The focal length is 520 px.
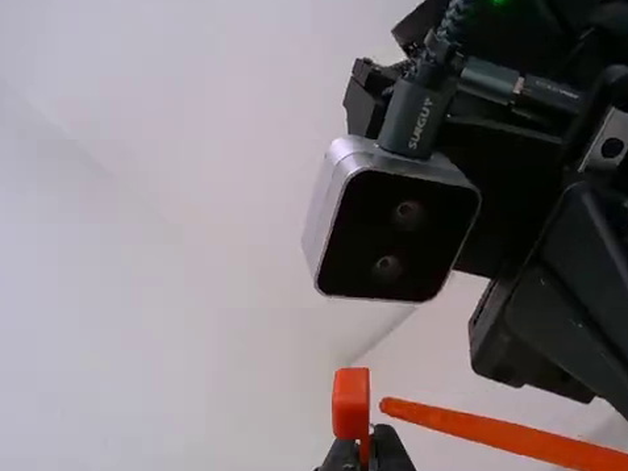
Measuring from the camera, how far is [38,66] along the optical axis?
89.0cm

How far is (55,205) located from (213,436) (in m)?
0.40

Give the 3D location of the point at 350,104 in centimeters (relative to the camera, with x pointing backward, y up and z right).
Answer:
(-16.2, 4.0, 1.2)

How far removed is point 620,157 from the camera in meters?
0.14

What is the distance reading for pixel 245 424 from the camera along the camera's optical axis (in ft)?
2.25

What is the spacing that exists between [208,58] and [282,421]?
22.97 inches

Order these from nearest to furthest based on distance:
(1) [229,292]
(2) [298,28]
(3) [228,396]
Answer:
(3) [228,396]
(2) [298,28]
(1) [229,292]

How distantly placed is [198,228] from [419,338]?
1.473 ft

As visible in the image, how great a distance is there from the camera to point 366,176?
5.19 inches

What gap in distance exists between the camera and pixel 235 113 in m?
0.89

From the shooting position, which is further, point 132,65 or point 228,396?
point 132,65

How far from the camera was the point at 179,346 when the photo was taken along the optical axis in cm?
71.8

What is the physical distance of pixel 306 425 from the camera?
0.78 m

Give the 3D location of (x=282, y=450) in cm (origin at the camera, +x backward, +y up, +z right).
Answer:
(-69.4, -29.6, -4.4)

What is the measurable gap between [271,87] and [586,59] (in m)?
0.72

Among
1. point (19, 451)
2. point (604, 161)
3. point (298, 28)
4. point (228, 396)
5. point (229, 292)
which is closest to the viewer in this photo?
point (604, 161)

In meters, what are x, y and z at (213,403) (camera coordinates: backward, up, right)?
(-0.675, -0.220, -0.131)

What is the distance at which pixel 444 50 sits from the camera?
131 millimetres

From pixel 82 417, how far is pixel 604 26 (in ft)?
1.80

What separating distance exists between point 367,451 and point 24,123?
95.3cm

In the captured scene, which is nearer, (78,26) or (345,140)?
(345,140)

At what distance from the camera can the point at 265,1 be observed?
834 mm

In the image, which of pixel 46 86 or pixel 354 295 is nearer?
pixel 354 295
